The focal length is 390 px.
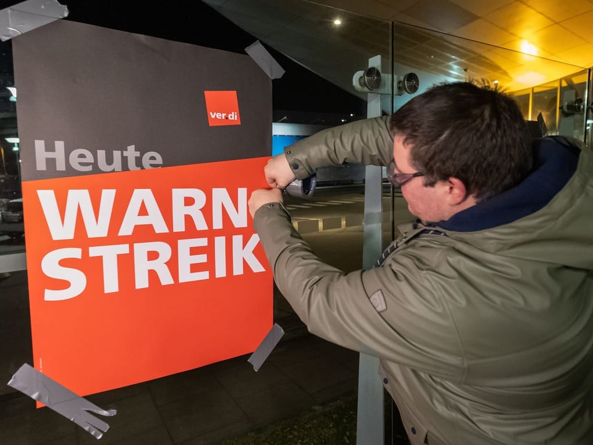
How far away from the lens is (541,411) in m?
0.95

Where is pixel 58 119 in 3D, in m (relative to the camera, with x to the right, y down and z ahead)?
(-0.70, -0.31, 1.22)

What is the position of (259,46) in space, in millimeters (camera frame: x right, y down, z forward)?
(-140, -676, 1519)

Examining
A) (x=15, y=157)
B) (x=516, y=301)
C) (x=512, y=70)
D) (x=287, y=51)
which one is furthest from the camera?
(x=512, y=70)

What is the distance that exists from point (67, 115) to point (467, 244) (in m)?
1.19

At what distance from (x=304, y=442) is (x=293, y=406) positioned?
0.27 meters

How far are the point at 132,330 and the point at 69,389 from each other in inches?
9.9

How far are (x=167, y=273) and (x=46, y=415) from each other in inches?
69.2

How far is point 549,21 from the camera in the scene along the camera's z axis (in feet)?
19.9

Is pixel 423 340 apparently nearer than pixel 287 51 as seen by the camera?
Yes

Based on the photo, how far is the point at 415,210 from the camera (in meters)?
1.05

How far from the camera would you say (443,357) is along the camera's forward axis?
0.86 m

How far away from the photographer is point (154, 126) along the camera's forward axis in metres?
1.36

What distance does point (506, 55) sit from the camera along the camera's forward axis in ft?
7.15

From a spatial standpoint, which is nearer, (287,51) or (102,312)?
(102,312)

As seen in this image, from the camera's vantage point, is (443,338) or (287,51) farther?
(287,51)

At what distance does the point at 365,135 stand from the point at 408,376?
2.72 feet

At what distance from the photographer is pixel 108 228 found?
4.34 feet

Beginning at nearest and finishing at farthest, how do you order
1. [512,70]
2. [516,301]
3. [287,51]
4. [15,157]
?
1. [516,301]
2. [15,157]
3. [287,51]
4. [512,70]

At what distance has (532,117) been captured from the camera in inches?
96.4

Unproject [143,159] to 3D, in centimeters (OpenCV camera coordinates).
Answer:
(-51, -21, 135)

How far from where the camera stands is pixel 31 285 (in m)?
1.23

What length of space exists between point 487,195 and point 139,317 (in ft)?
3.93
